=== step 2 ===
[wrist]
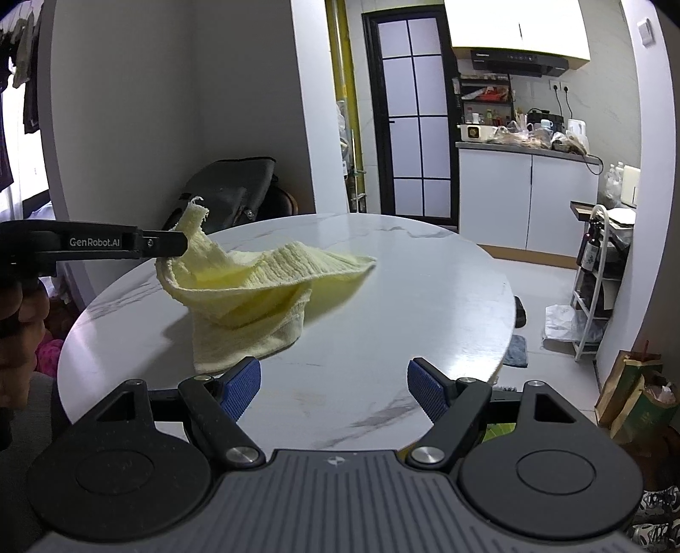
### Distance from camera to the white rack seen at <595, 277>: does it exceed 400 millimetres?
Yes

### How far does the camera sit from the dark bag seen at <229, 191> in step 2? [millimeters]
898 millimetres

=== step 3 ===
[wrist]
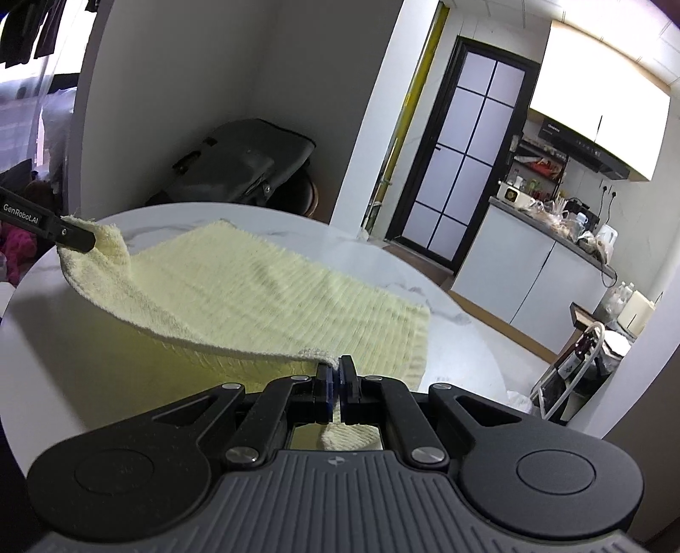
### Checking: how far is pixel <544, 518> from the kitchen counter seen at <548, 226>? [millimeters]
2049 millimetres

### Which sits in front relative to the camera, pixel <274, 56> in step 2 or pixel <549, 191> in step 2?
Pixel <274, 56> in step 2

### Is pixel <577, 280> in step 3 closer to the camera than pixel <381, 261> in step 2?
No

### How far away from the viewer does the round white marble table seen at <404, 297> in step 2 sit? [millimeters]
306 millimetres

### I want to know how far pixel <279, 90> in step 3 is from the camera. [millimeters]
909 millimetres

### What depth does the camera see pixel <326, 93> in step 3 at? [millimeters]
837 millimetres

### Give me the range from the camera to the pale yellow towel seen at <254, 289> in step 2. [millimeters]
239 millimetres

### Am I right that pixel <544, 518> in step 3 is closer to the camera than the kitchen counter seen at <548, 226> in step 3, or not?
Yes

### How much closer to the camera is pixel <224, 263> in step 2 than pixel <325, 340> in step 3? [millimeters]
49 millimetres

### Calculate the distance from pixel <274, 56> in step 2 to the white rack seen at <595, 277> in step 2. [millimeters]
1418 millimetres

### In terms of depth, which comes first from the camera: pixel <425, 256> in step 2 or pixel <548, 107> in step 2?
Pixel <425, 256> in step 2

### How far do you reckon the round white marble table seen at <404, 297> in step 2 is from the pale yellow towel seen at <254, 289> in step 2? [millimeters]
146 millimetres

